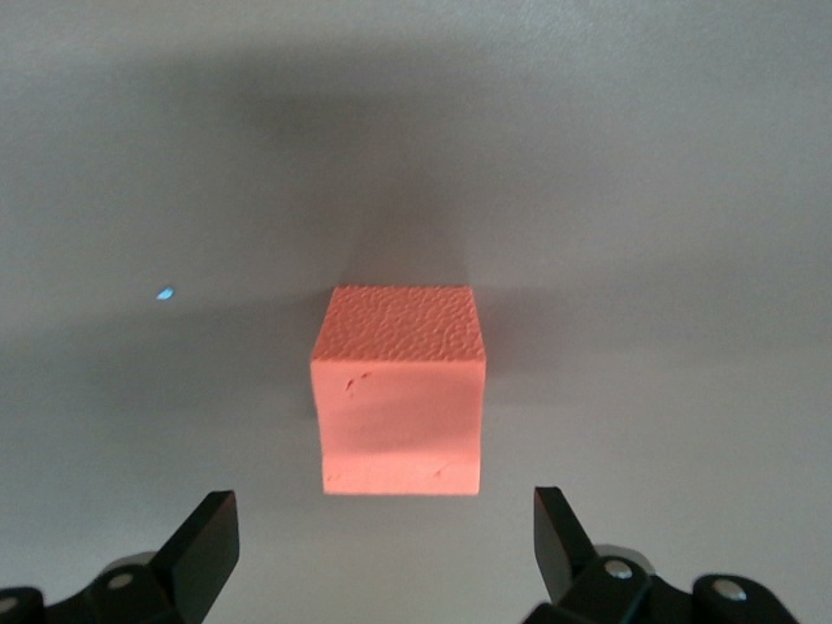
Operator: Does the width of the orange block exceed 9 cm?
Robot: no
